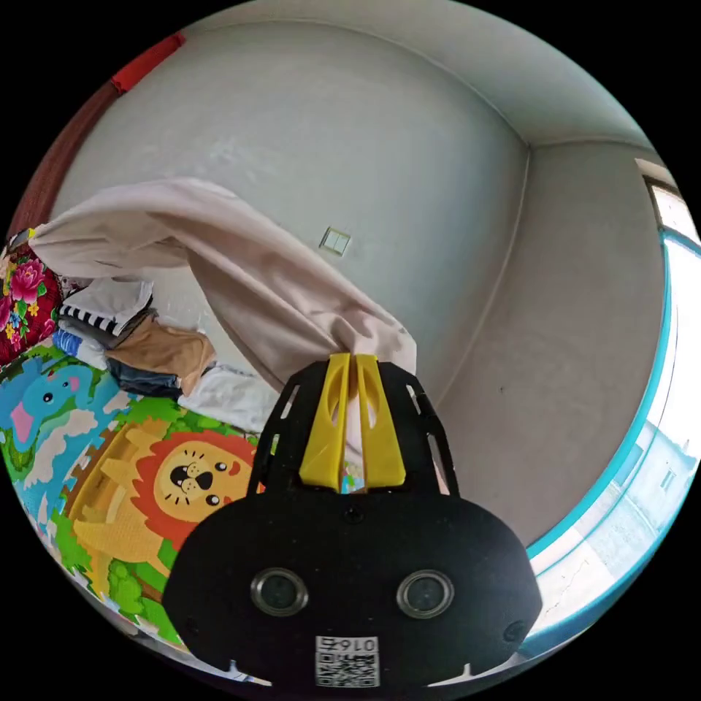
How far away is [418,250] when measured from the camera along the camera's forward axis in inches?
49.85

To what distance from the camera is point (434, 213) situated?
46.50 inches

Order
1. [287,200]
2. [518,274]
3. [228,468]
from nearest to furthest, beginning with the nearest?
[228,468] → [287,200] → [518,274]

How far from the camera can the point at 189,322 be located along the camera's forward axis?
1022 millimetres

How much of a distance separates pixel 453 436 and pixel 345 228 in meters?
1.828

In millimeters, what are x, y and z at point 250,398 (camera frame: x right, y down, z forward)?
(-519, 217, 967)

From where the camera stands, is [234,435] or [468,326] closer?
[234,435]

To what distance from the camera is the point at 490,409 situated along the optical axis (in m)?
1.389

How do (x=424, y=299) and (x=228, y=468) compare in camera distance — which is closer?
(x=228, y=468)

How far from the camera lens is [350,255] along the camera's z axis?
1173mm

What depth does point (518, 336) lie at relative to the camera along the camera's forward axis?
4.288 ft

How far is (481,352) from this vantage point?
1.584 m

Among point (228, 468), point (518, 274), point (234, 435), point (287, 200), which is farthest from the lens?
point (518, 274)

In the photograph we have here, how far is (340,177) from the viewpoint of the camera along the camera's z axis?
38.33 inches

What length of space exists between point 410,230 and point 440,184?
1.571 ft

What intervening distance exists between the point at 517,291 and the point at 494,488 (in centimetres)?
157.7

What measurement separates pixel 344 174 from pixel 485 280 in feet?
4.519

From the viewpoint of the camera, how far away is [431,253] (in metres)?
1.295

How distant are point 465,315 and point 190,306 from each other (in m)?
2.020

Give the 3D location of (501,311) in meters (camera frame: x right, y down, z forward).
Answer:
(1.280, -0.380, 1.469)

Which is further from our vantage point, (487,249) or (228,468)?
(487,249)

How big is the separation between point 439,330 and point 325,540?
1693mm

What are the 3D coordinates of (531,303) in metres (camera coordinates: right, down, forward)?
(1.419, -0.412, 1.221)
